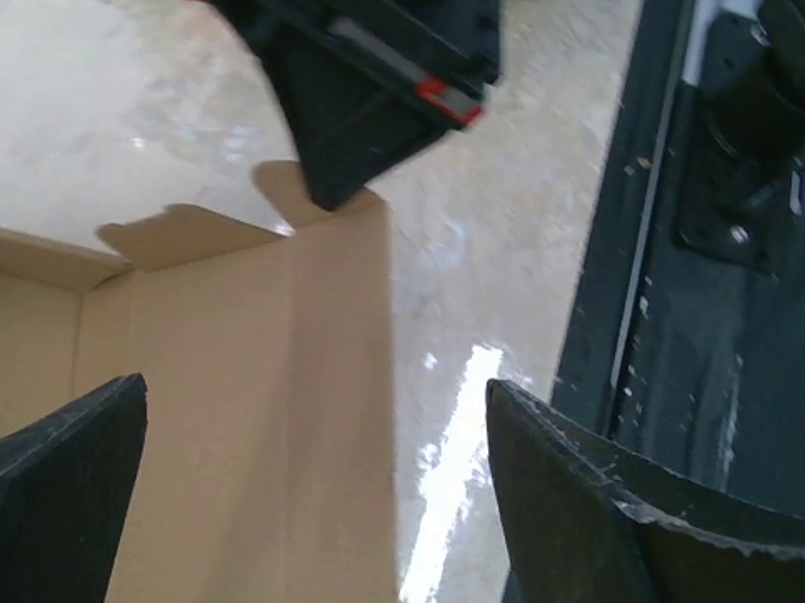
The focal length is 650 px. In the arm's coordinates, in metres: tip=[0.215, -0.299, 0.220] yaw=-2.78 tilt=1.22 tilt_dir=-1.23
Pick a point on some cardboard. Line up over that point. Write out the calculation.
Cardboard: pixel (255, 573)
Spot straight below the gripper: (306, 451)
Error right in the image ≈ -0.019 m
Error up in the image ≈ -0.044 m
Image right, in the arm's axes = (cos(yaw), sin(yaw)) = (cos(-2.78), sin(-2.78)) = (-0.935, -0.354)
Image up, in the arm's axes = (-sin(yaw), cos(yaw)) = (0.354, -0.935)
Move = error right × image right + error up × image up = -0.019 × (-0.935, -0.354) + (-0.044) × (0.354, -0.935) = (0.002, 0.048) m
Goal = tip + move = (0.215, -0.299) + (0.002, 0.048) = (0.217, -0.251) m
Length of the move = √(0.002² + 0.048²) = 0.048 m
Lined up before the move (within 0.02 m)? 0.048 ≥ 0.02, so no
